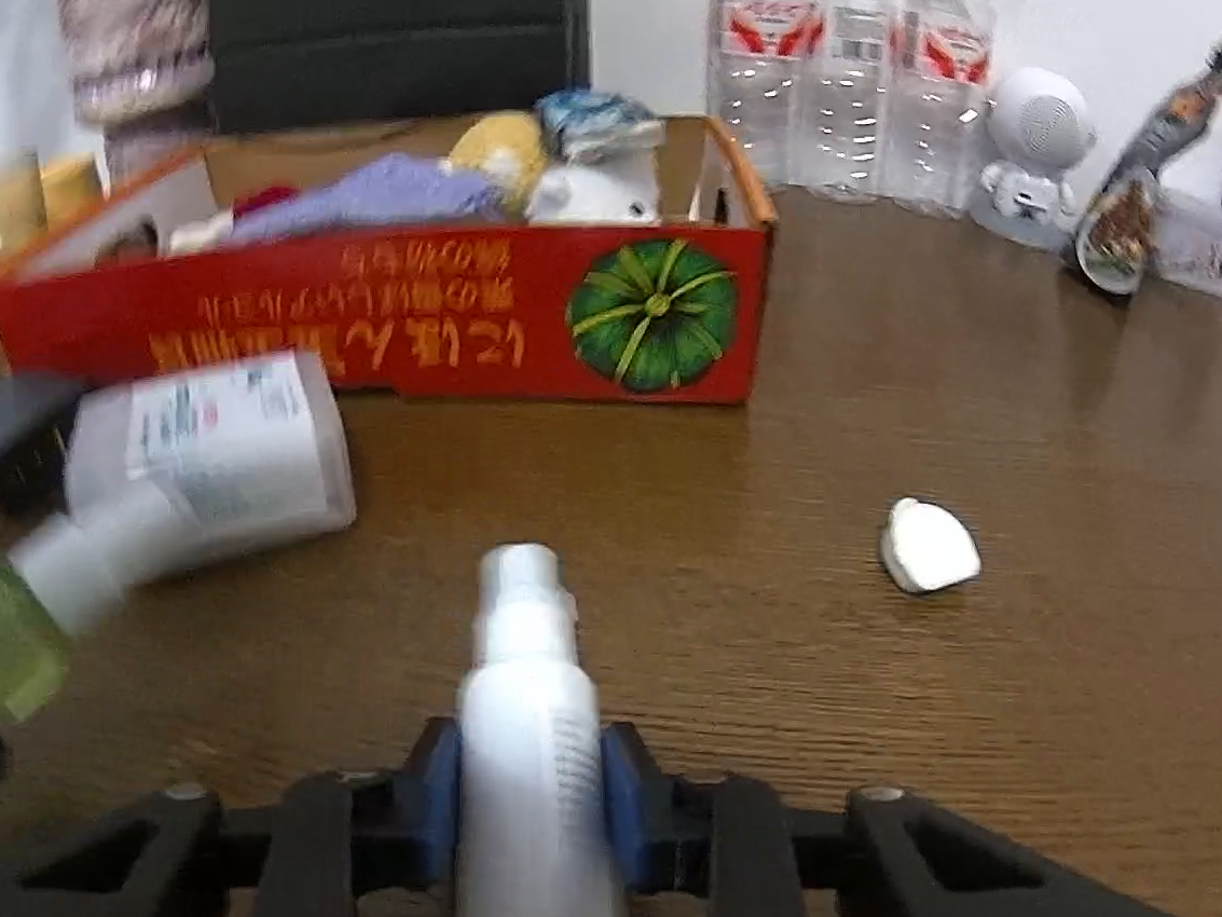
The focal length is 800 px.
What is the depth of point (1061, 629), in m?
0.198
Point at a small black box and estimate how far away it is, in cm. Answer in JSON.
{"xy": [3, 442], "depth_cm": 24.2}
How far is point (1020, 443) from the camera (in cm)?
26.9
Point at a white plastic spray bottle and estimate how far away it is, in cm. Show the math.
Pixel: (532, 744)
Endpoints: (462, 750), (600, 750)
Size in the image = 600 - 462 = 138 px
Real size ≈ 2.2 cm
Depth = focal length * real size / size in the image = 800 * 2.2 / 138 = 12.8 cm
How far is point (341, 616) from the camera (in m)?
0.215
